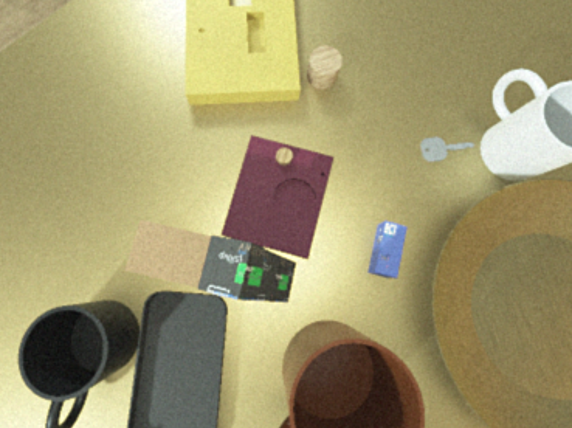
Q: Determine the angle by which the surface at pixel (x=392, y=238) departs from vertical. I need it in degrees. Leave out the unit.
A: 89
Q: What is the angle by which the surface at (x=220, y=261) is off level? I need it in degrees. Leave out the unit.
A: 20
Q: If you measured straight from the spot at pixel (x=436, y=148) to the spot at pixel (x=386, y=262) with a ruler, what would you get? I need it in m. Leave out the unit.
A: 0.15
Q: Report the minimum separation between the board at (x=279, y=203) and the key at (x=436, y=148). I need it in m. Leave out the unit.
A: 0.10
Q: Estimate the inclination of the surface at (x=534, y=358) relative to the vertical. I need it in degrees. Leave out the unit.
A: 90
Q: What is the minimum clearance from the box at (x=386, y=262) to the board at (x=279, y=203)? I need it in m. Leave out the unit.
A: 0.06
